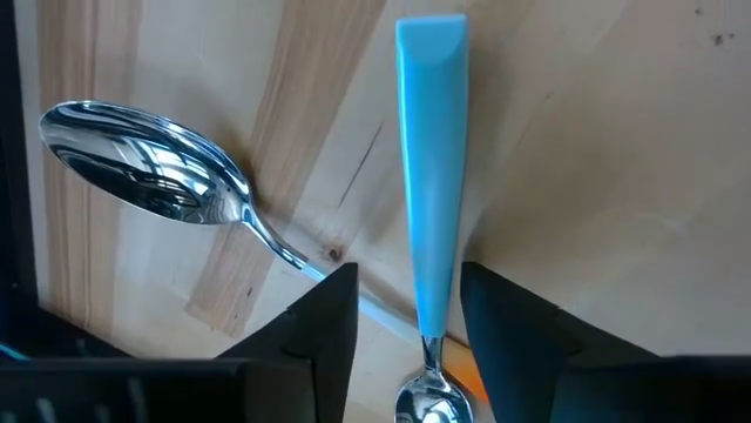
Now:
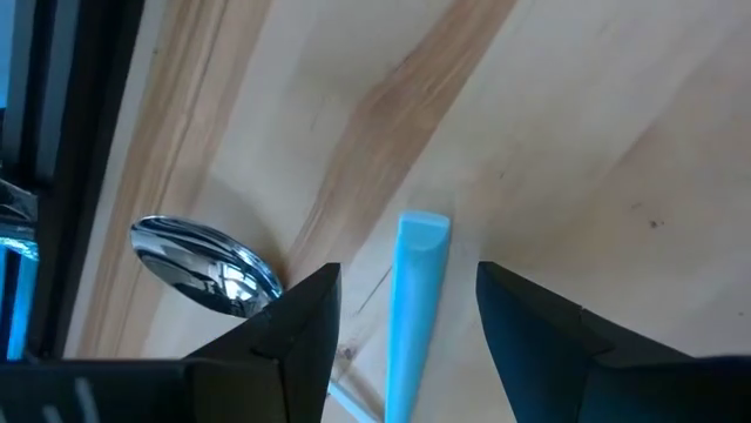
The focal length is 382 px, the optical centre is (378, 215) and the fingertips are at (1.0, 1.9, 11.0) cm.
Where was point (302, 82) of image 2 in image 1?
out of view
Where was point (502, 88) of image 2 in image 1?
out of view
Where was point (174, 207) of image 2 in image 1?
[108, 96]
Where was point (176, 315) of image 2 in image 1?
[140, 231]
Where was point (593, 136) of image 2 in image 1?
out of view
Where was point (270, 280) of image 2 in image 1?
[226, 165]
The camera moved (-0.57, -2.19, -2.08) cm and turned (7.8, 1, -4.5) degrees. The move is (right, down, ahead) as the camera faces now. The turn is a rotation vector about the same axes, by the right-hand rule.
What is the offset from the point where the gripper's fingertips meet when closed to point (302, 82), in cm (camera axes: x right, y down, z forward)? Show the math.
In image 1: out of view, so can't triangulate
Depth ≈ 10.6 cm
Right of the camera = (x - centre x) × depth / focal length = (302 - 378) × 10.6 / 382 = -2.1 cm
Down from the camera = (y - centre y) × depth / focal length = (82 - 215) × 10.6 / 382 = -3.7 cm
From the fingertips = (right, down, depth) - fingertips = (-2.1, -3.7, 10.6) - (1.0, 1.9, 11.0) = (-3.1, -5.6, -0.4) cm
Between the fingers? no
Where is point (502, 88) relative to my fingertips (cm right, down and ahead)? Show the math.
In image 1: out of view, so can't triangulate
Depth ≈ 9.4 cm
Right of the camera = (x - centre x) × depth / focal length = (502 - 378) × 9.4 / 382 = 3.1 cm
Down from the camera = (y - centre y) × depth / focal length = (88 - 215) × 9.4 / 382 = -3.1 cm
From the fingertips = (right, down, depth) - fingertips = (3.1, -3.1, 9.4) - (1.0, 1.9, 11.0) = (2.1, -5.0, -1.6) cm
Between the fingers? no
